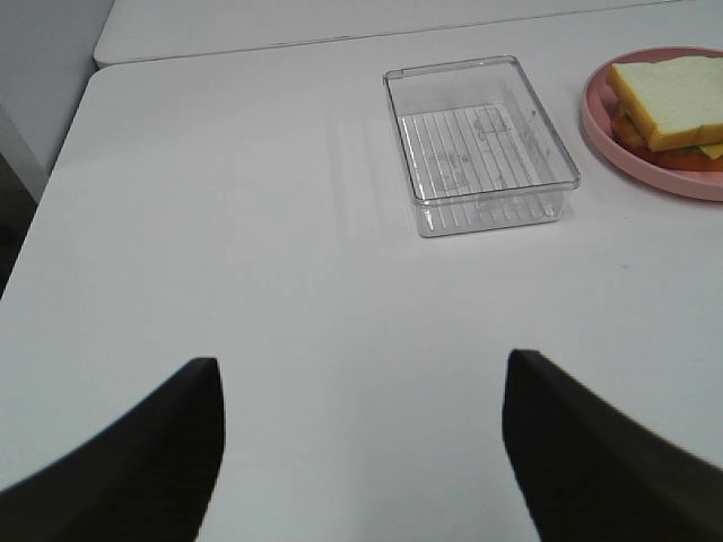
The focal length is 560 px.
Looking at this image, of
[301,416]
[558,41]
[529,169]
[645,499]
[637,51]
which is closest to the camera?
[645,499]

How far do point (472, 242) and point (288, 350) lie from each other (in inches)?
7.02

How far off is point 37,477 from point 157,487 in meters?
0.02

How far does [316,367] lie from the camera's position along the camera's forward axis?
40.2 cm

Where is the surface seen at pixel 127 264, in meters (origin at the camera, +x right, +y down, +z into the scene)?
(-0.198, 0.016, 0.477)

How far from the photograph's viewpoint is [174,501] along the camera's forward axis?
0.304 feet

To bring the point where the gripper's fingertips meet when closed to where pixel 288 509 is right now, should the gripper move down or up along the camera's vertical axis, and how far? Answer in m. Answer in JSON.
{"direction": "down", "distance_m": 0.128}

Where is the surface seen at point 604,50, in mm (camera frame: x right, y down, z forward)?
(281, -224, 643)

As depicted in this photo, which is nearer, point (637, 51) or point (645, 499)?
point (645, 499)

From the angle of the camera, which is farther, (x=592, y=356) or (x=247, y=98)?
(x=247, y=98)

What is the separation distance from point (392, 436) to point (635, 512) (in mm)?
311

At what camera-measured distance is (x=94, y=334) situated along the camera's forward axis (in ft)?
1.42

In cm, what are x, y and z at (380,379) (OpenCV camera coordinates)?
(1.5, 9.4, 39.2)

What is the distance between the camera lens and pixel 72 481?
73mm

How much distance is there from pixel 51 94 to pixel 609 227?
1.876 feet

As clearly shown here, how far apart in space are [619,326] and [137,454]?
397mm

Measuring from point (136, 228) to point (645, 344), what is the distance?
1.398ft

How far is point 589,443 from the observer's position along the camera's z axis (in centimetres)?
8.3

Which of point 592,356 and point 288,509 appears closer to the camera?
point 288,509

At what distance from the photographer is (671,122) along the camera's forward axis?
46.9 cm

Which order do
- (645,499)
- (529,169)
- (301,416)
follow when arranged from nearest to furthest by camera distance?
(645,499) < (301,416) < (529,169)

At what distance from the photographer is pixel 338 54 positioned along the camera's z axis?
67.4 cm

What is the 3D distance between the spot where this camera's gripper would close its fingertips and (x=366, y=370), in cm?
28.3

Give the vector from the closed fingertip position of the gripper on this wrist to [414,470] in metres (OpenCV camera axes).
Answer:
(0.034, 0.109, 0.230)

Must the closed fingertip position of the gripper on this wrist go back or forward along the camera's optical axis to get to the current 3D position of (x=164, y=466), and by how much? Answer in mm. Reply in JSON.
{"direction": "back", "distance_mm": 33}

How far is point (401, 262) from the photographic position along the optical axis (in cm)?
46.1

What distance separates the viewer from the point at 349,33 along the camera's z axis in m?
0.70
